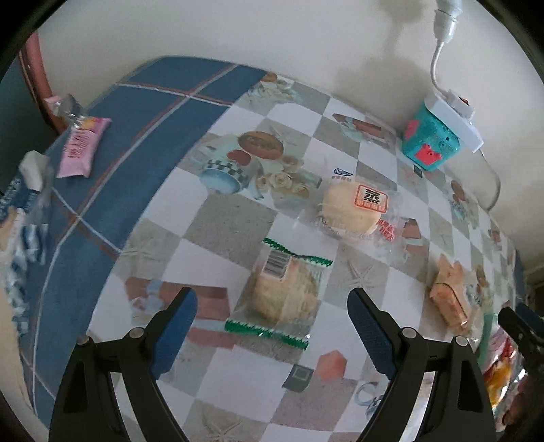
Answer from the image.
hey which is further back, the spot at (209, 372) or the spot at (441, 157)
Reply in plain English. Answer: In this photo, of the spot at (209, 372) and the spot at (441, 157), the more distant one is the spot at (441, 157).
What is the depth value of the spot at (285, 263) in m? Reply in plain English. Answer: Measured from the camera, the spot at (285, 263) is 0.159 meters away.
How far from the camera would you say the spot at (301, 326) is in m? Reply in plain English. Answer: The camera is separated from the spot at (301, 326) by 0.163 meters.
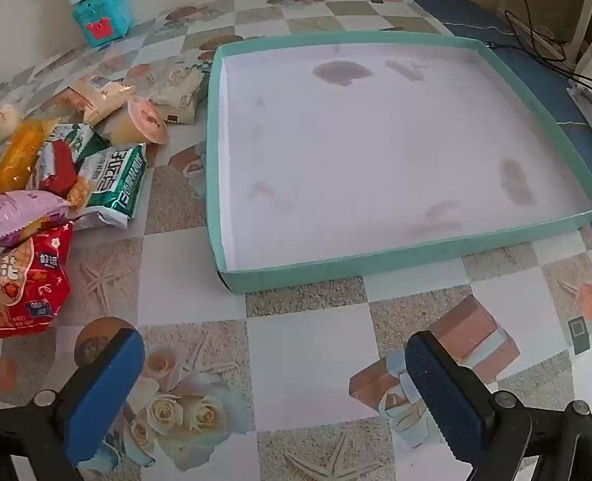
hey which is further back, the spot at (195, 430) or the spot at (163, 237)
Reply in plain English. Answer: In this photo, of the spot at (195, 430) and the spot at (163, 237), the more distant one is the spot at (163, 237).
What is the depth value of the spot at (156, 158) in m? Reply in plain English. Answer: Measured from the camera, the spot at (156, 158) is 0.228 meters away.
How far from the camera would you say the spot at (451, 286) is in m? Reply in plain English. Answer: The camera is separated from the spot at (451, 286) by 0.171 meters.
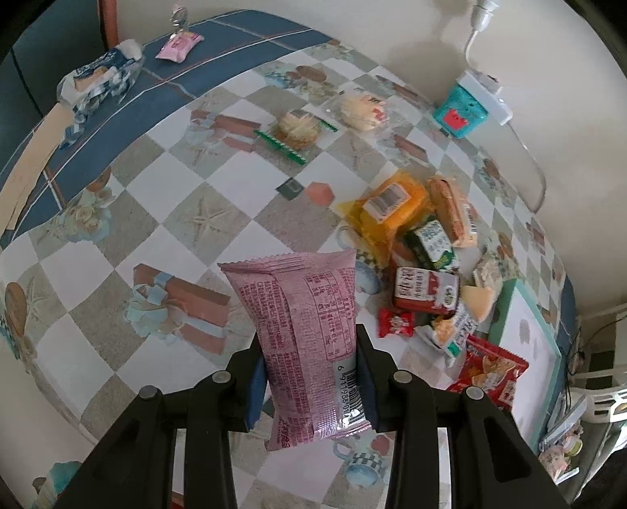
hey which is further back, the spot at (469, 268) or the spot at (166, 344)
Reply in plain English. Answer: In this photo, of the spot at (469, 268) and the spot at (166, 344), the more distant one is the spot at (469, 268).
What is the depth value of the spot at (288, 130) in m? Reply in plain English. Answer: Measured from the camera, the spot at (288, 130) is 0.244 meters away.
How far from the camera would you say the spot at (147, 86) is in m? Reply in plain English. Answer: The camera is separated from the spot at (147, 86) by 0.239 meters.
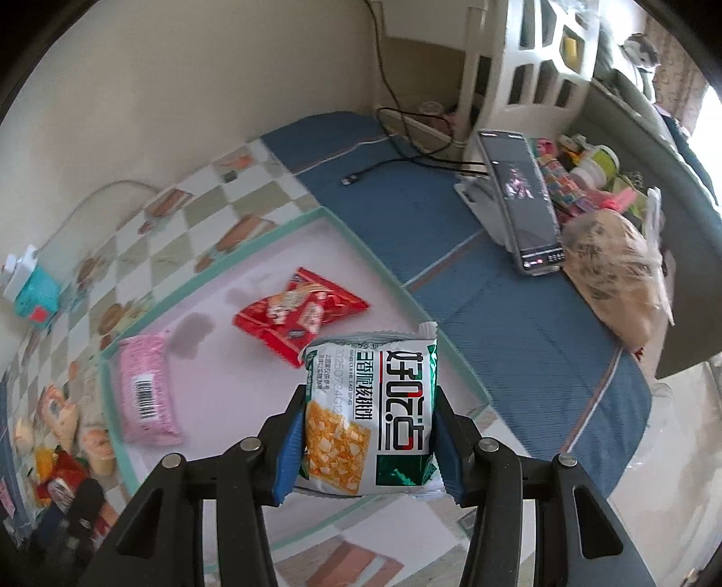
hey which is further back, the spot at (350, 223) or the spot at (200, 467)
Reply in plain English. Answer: In this photo, of the spot at (350, 223) and the spot at (200, 467), the more distant one is the spot at (350, 223).
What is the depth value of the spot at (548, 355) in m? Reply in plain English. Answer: Measured from the camera, the spot at (548, 355) is 0.219 meters away.
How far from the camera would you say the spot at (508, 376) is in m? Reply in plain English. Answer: The camera is separated from the spot at (508, 376) by 0.212 meters.
